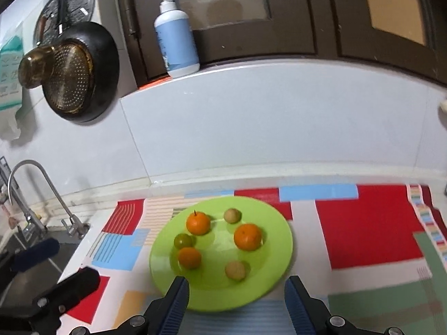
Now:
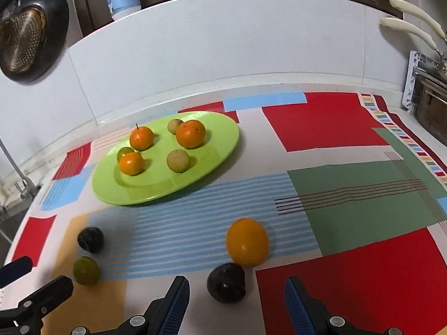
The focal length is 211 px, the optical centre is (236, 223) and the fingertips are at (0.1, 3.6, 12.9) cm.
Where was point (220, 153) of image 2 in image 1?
[273, 265]
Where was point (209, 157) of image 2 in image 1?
[262, 269]
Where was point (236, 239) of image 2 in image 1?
out of view
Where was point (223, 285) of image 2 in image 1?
out of view
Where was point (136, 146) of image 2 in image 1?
[193, 231]
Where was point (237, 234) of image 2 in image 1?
out of view
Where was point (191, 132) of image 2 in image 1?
[248, 239]
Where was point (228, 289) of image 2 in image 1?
out of view
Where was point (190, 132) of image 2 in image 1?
[248, 239]
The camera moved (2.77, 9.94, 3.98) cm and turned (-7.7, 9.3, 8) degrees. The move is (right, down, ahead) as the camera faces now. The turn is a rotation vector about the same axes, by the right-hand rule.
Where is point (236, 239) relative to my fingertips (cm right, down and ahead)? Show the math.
Same point in image 1: out of view, so can't triangulate
Estimated depth ~ 14.6 cm
Right of the camera = (x - centre x) * depth / focal length = (236 - 236) * 14.6 / 211 = 0.0 cm
Down from the camera = (y - centre y) * depth / focal length = (239 - 223) * 14.6 / 211 = 1.1 cm
Offset = (right, down, depth) - fingertips = (0.0, 1.1, 14.6) - (0.1, 3.6, 12.9) = (-0.1, -2.5, 1.7) cm
If I closed now, would that point be between the fingertips? no
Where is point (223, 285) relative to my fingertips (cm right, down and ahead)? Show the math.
Same point in image 1: out of view, so can't triangulate
Estimated depth ~ 13.1 cm
Right of the camera = (x - centre x) * depth / focal length = (223 - 236) * 13.1 / 211 = -0.8 cm
Down from the camera = (y - centre y) * depth / focal length = (285 - 223) * 13.1 / 211 = 3.8 cm
Offset = (right, down, depth) - fingertips = (-0.8, 3.8, 13.1) - (0.1, 3.6, 12.9) = (-0.9, 0.2, 0.2) cm
If I closed now, would that point be between the fingertips? yes
